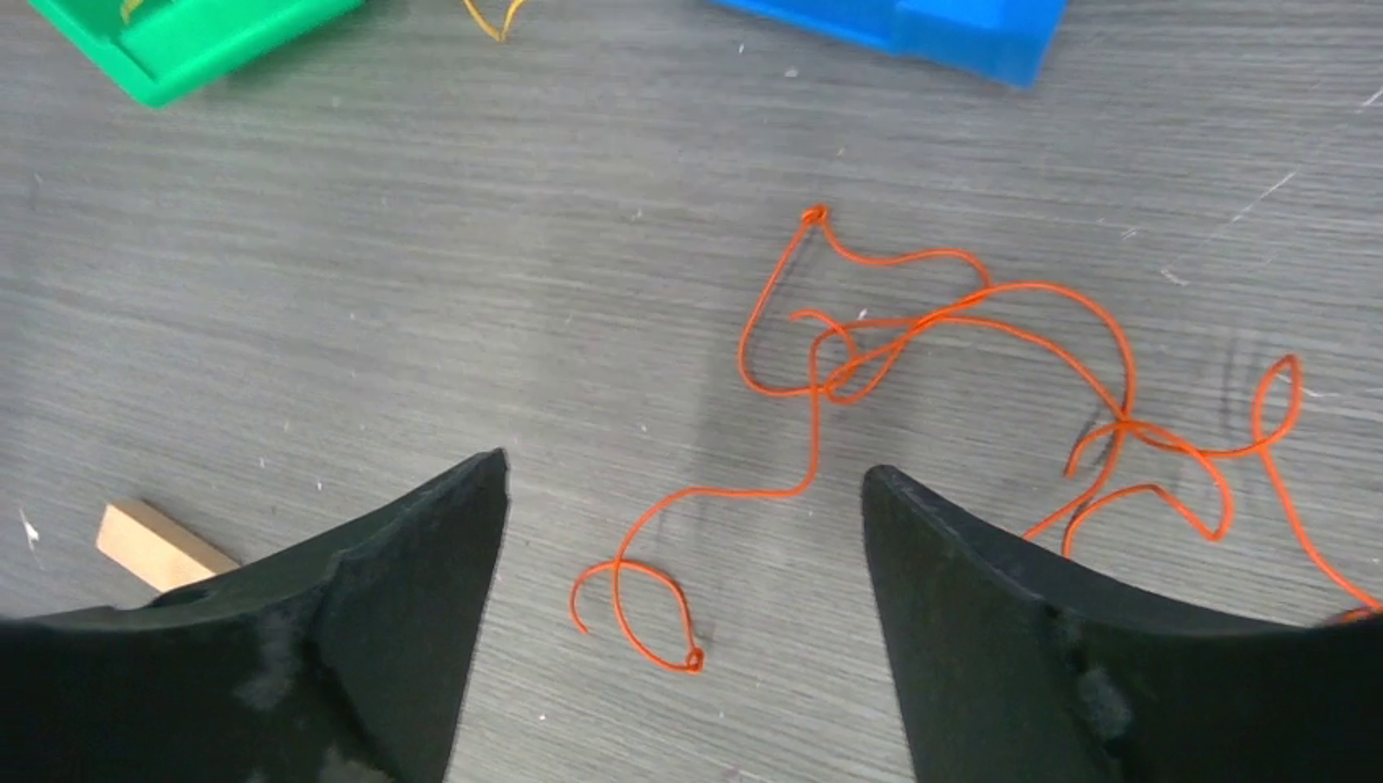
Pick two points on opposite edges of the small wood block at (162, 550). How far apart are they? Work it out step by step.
True size ~ 2.9 cm
Edges: (143, 580), (179, 526)
Size in pixels = sqrt((179 - 143)**2 + (580 - 526)**2) = 65 px
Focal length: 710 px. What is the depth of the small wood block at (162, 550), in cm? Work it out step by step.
Distance = focal length * true size / size in pixels = 710 * 2.9 / 65 = 31.7 cm
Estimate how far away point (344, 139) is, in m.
0.312
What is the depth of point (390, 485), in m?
0.308
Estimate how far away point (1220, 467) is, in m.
0.217
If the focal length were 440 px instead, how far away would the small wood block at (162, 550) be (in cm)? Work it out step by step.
Distance = focal length * true size / size in pixels = 440 * 2.9 / 65 = 19.6 cm
